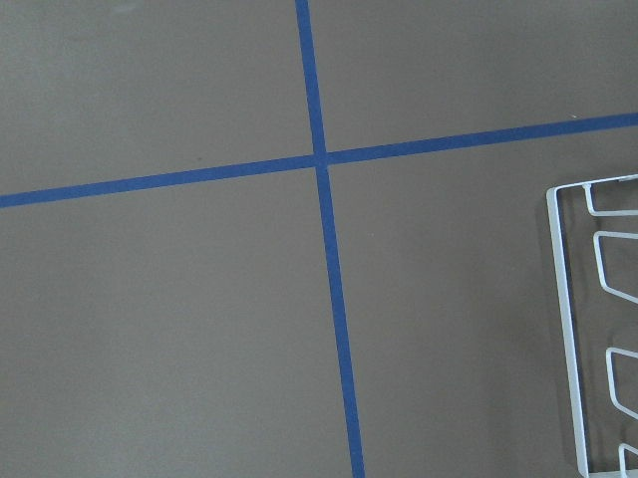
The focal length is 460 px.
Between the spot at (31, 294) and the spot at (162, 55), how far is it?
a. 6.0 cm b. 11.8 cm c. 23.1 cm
c
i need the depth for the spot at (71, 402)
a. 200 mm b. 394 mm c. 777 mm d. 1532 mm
b
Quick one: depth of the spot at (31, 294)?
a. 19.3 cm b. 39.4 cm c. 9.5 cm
b
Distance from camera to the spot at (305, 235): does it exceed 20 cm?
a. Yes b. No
a
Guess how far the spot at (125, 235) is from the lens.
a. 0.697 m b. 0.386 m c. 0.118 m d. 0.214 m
b
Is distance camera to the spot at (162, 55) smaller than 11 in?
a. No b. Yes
a
